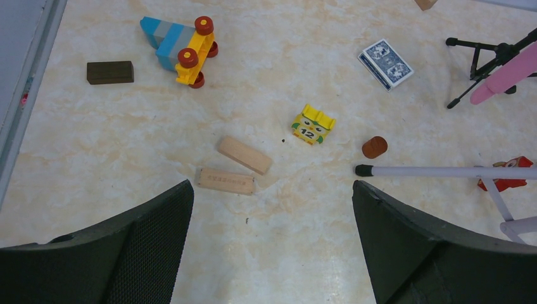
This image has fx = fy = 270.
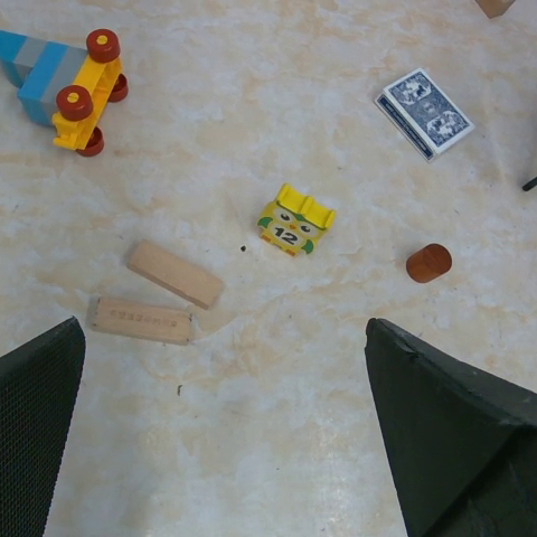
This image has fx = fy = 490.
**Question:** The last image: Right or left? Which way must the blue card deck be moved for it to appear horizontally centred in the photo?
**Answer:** left

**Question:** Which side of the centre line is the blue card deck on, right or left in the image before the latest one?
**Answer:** right

